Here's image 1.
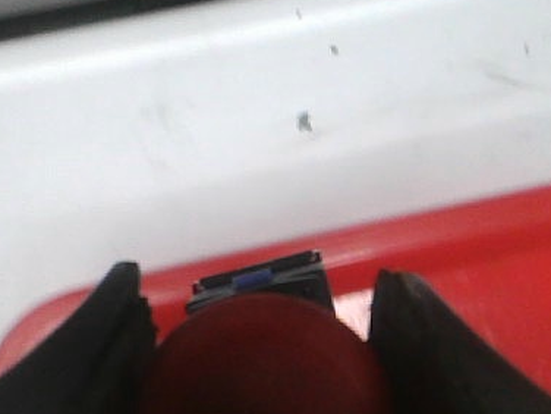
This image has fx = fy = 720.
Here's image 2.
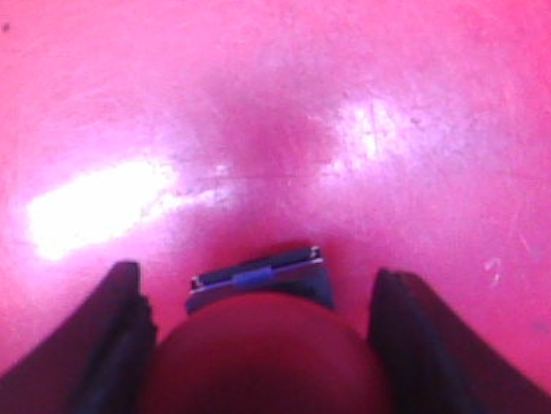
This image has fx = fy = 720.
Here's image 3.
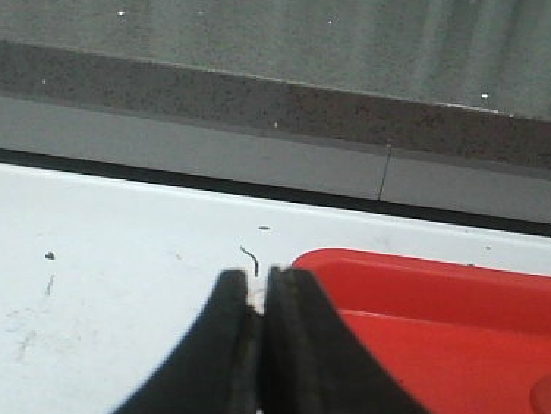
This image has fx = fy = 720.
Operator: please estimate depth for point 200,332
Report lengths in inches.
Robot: 3.9
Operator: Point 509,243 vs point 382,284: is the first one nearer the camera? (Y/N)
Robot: N.
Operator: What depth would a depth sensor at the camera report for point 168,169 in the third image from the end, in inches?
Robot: 11.6
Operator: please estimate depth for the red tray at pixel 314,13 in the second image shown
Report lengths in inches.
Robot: 6.8
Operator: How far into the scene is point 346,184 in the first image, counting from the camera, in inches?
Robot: 11.7
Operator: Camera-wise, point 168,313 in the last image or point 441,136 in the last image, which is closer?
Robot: point 168,313 in the last image
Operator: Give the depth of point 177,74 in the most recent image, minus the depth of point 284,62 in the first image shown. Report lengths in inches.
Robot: 8.0
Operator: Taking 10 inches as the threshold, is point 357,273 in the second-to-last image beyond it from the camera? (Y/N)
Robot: N.
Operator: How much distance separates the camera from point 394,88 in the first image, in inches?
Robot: 12.0
